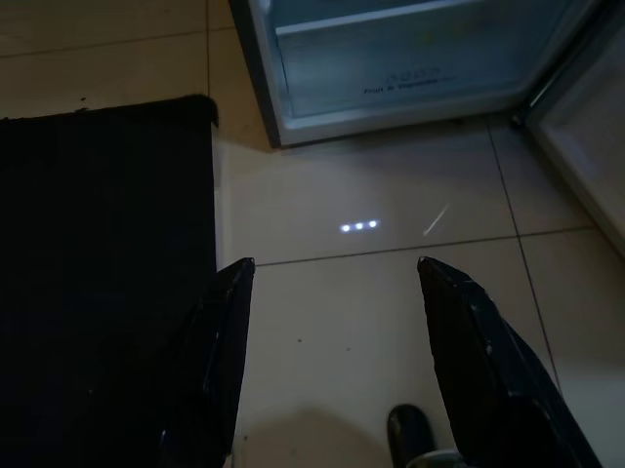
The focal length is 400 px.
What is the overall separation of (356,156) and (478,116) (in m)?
0.275

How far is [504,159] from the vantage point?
2.663ft

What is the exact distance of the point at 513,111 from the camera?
0.821m

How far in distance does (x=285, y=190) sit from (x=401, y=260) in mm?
272

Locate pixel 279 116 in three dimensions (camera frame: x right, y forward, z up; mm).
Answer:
(-70, 711, 206)

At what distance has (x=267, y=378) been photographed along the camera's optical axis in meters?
0.690

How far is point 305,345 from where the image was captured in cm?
70.7

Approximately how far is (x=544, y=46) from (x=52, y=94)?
3.310 ft

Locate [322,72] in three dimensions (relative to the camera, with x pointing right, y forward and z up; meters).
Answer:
(0.007, 0.649, 0.261)

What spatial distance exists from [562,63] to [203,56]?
72.9 cm

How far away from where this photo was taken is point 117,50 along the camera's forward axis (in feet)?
2.991

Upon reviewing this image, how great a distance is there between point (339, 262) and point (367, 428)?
0.961 ft

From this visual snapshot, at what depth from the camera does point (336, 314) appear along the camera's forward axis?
0.723 m

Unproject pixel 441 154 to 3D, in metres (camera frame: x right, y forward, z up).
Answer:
(0.258, 0.823, 0.159)

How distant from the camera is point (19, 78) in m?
0.899

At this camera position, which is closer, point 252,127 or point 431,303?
point 431,303

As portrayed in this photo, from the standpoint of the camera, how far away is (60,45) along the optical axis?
921 millimetres

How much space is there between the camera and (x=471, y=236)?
0.766 metres

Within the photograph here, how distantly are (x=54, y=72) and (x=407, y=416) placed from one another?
1.043 m

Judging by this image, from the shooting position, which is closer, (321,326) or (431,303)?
(431,303)
